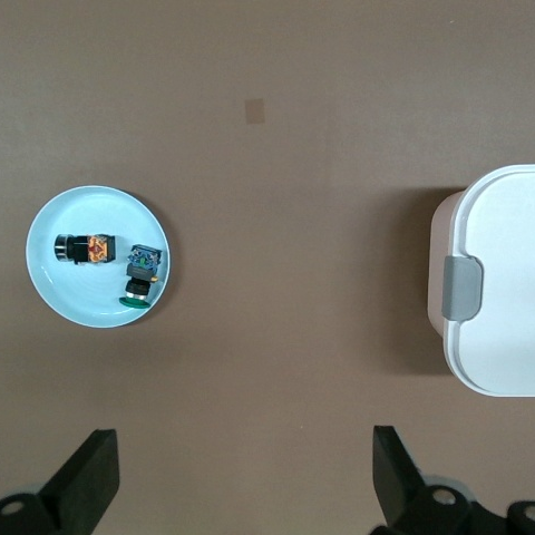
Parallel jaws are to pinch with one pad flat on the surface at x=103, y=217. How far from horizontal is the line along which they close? 88 deg
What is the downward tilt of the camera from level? 81 deg
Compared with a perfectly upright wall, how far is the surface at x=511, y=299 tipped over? 89 deg
